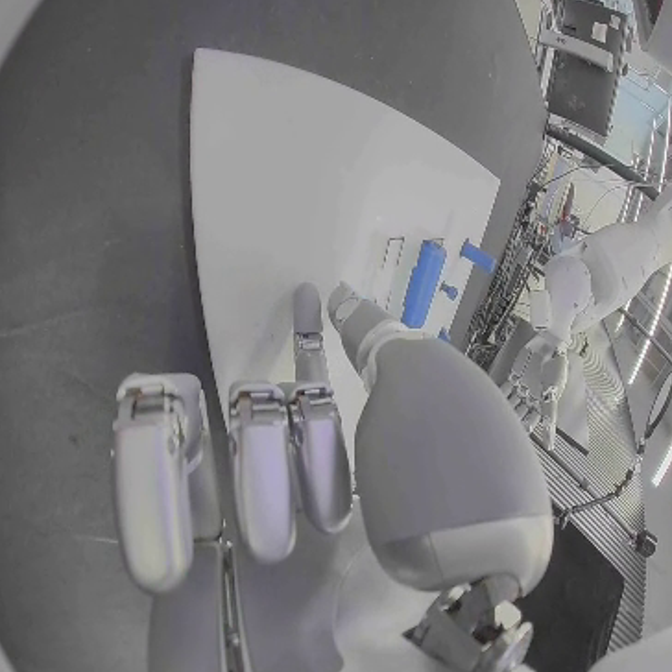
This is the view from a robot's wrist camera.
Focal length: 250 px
In this photo, of the spot at column 351, row 161 and the spot at column 469, row 320, the one closer to the camera is the spot at column 351, row 161.
In the depth comparison of the spot at column 421, row 95 and the spot at column 427, row 257, the closer one is the spot at column 421, row 95.
For the spot at column 187, row 259 versus the spot at column 379, row 200, the deeper object is the spot at column 379, row 200.
In this image, the depth of the spot at column 338, row 207 is roughly 0.13 metres.
The spot at column 421, row 95 and the spot at column 427, row 257 are 0.10 metres apart.
